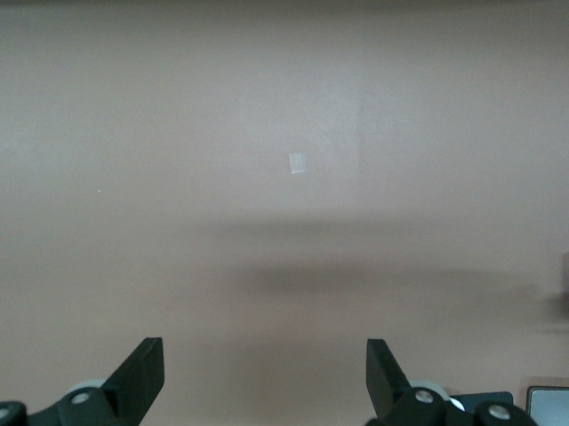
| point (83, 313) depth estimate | 0.593 m |
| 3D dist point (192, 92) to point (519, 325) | 0.627 m |
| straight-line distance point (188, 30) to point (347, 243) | 0.405 m |
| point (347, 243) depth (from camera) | 0.541 m |
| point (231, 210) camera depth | 0.548 m |
